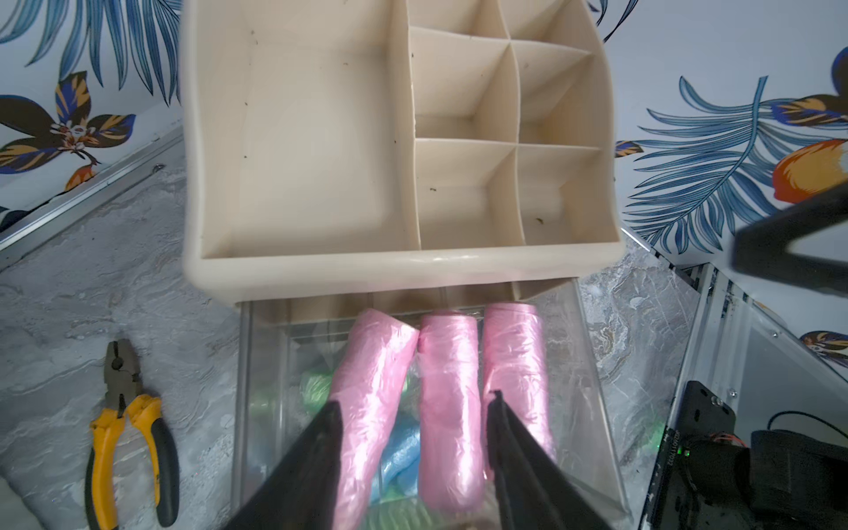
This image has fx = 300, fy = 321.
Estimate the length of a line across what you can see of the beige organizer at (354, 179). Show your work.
True size ≈ 19.9 cm
Opposite edges: (188, 157), (612, 157)
Apparent size = 612 - 188 = 424 px
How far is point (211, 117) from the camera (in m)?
0.122
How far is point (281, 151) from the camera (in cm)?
15.7
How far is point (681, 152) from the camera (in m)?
0.438
